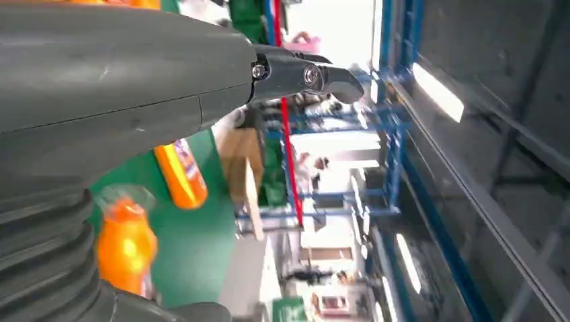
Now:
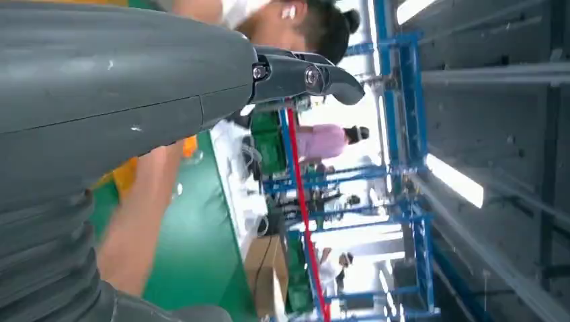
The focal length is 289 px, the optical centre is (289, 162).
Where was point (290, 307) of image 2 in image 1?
[266, 201]
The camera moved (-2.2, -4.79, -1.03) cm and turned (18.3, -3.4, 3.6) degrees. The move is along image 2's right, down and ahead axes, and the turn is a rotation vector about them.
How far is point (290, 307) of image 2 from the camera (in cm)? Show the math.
Same point in image 1: (266, 201)
Lens distortion: small
Without the rotation = (266, 201) rotated by (-18.3, 3.4, -3.6) degrees = (288, 304)
Parallax in y = 304 - 307 = -3 px, too small to triangulate
Estimated depth ~ 248.1 cm
